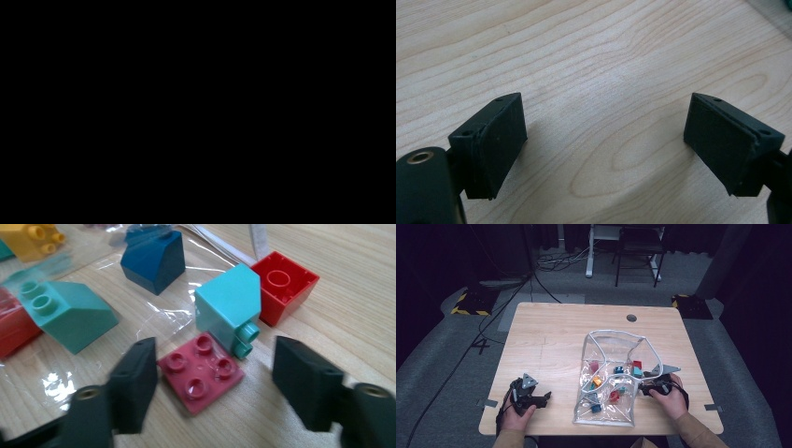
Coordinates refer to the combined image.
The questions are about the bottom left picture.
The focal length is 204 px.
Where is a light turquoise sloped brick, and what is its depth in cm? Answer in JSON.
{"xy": [229, 308], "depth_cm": 9.0}
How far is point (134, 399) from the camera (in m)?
0.062
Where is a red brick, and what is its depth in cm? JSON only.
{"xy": [285, 288], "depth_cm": 10.9}
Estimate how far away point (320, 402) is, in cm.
6.3
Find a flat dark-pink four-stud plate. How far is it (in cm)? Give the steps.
Position in the image: (200, 375)
Opposite edges: (181, 345), (220, 396)
Apparent size = sqrt((220 - 181)^2 + (396 - 345)^2) = 64 px
True size: about 3.1 cm
Distance from the camera = focal length * true size / apparent size = 204 * 3.1 / 64 = 9.9 cm
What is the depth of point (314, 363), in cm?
6.6
